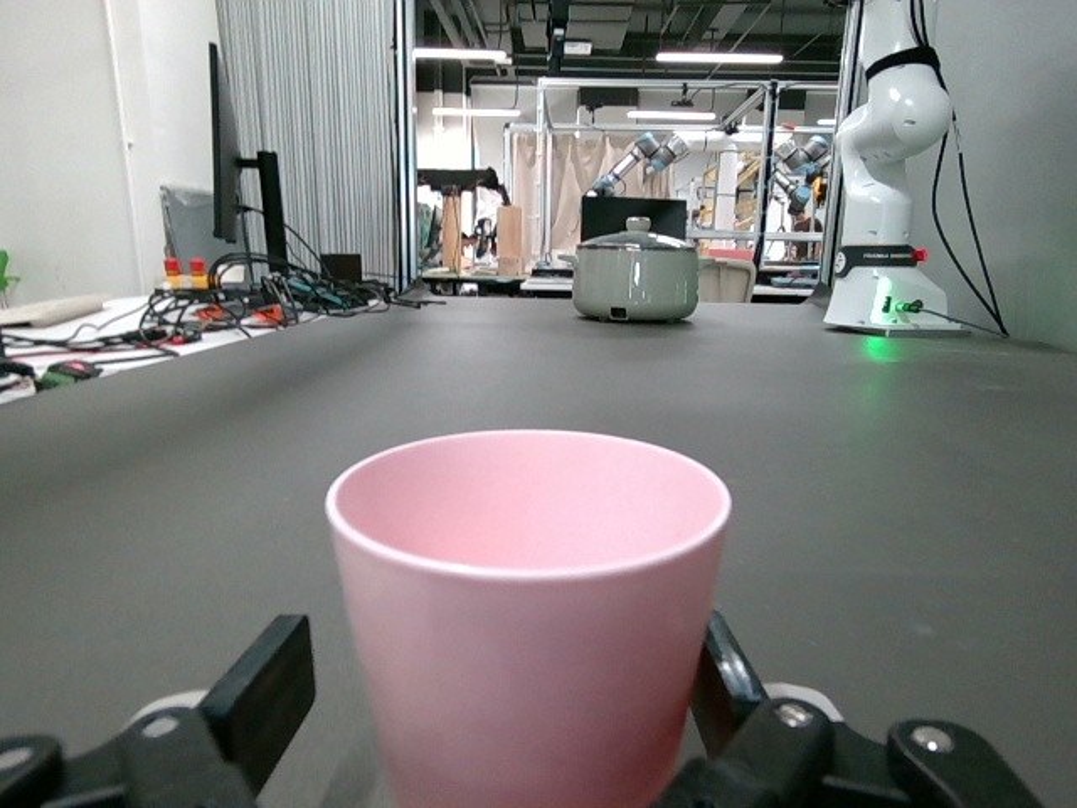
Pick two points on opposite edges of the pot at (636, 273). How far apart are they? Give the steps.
Real span ≈ 23.0 cm
Opposite edges: (576, 269), (697, 269)
Apparent span = 697 − 576 = 121 px
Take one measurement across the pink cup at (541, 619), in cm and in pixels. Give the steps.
Real span ≈ 6.2 cm
Opposite edges: (350, 619), (705, 619)
Apparent span = 705 − 350 = 355 px
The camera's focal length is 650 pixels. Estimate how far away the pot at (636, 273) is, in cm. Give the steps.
Depth = focal length × real span / apparent span = 650 × 23.0 / 121 = 123.6 cm
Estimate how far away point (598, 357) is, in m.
0.816
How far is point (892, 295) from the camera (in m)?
1.096
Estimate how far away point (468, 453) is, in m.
0.152
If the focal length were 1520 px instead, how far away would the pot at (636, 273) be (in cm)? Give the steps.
Depth = focal length × real span / apparent span = 1520 × 23.0 / 121 = 288.9 cm
